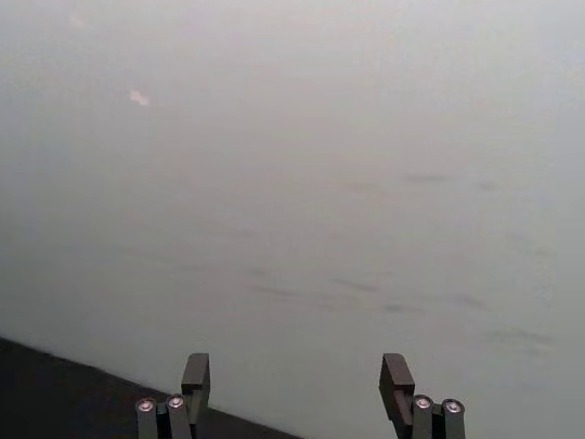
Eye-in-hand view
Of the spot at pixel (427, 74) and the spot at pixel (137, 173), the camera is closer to the spot at pixel (427, 74).
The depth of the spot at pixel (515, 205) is 13.5 inches.
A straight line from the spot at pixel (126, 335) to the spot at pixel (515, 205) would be 18.7 inches long.
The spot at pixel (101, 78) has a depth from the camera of 19.0 inches.
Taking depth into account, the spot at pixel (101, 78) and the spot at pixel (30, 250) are 11.1 inches apart.
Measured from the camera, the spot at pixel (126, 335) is 21.6 inches away.
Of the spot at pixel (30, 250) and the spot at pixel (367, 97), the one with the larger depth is the spot at pixel (30, 250).
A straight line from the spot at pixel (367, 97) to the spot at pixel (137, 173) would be 10.9 inches long.
